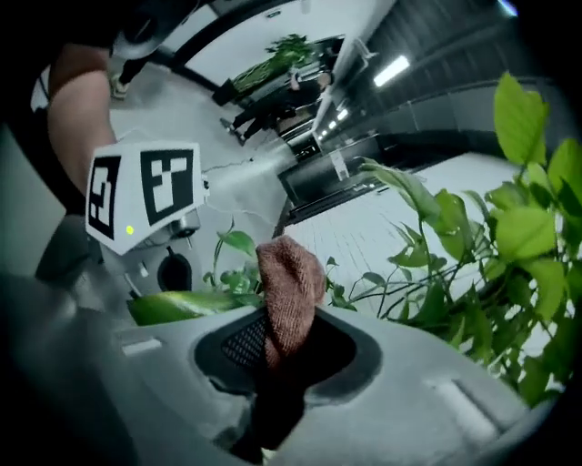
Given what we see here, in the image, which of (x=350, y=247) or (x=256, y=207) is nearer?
(x=350, y=247)

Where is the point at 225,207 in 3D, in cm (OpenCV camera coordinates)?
(-59.0, -22.6, 113.4)

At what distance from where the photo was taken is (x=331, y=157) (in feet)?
8.551

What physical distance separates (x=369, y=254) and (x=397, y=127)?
9.991 ft

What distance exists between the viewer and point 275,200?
2.229 m

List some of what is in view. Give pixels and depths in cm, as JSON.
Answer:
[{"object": "cloth", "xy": [289, 296], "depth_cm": 8.5}]

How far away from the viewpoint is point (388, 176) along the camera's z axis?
1.096 feet

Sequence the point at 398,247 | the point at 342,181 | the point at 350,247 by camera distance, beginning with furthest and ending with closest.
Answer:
the point at 342,181 > the point at 350,247 > the point at 398,247

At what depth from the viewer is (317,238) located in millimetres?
1229

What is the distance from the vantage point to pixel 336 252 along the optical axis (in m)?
0.978

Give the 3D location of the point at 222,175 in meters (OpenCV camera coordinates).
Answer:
(-0.707, -0.586, 1.232)

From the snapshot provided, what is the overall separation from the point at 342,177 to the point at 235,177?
7.285ft

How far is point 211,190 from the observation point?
1042mm

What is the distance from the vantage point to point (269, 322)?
8.1cm

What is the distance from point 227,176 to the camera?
1308 mm

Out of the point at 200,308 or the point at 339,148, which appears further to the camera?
the point at 339,148

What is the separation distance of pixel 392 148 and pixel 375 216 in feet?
8.448

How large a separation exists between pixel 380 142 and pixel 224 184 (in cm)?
316.7
